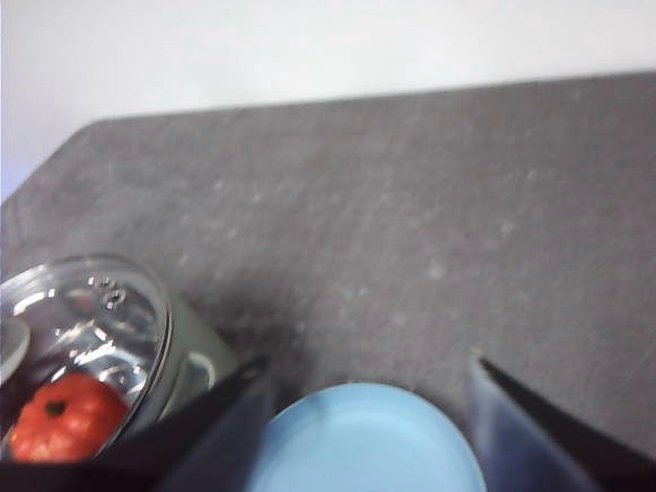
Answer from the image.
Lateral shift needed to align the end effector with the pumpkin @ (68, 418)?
Left 21.8 cm.
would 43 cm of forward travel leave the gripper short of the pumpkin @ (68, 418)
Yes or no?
No.
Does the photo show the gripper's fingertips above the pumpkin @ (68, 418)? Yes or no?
Yes.
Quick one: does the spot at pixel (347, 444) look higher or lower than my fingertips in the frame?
Lower.
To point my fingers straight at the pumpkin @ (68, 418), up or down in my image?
Down.
